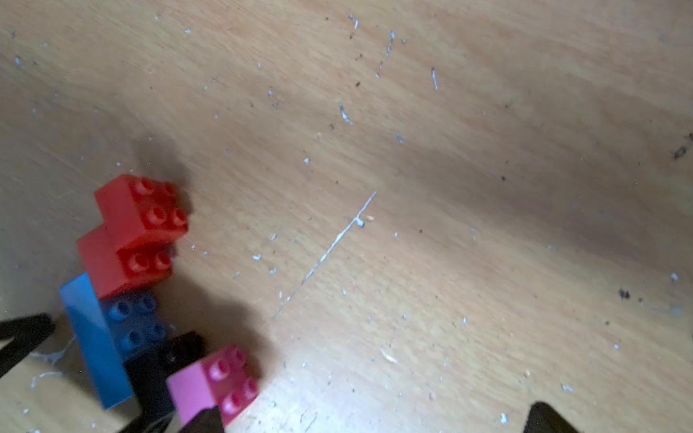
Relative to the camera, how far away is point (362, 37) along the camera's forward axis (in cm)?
19.3

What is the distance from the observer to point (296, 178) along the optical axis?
196 millimetres

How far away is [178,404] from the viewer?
167 millimetres

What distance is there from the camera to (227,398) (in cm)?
17.0

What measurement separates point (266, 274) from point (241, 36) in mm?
129

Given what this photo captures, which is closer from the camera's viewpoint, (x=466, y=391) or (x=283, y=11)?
(x=466, y=391)

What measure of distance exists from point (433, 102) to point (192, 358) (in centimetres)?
18.5

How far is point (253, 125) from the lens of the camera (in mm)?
204

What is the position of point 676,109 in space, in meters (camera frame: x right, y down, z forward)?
(0.155, -0.047, 0.158)

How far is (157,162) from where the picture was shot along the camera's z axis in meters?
0.216

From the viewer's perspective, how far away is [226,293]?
0.201 m

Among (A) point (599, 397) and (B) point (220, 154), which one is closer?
(A) point (599, 397)

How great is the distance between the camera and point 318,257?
0.191 meters

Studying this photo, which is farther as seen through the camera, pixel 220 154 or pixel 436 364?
pixel 220 154

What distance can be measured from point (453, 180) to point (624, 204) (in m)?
0.080

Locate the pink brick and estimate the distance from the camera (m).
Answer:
(214, 382), 0.168 m

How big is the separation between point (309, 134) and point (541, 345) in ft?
0.512

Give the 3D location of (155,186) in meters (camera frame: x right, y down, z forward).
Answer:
(-0.102, -0.015, 0.192)
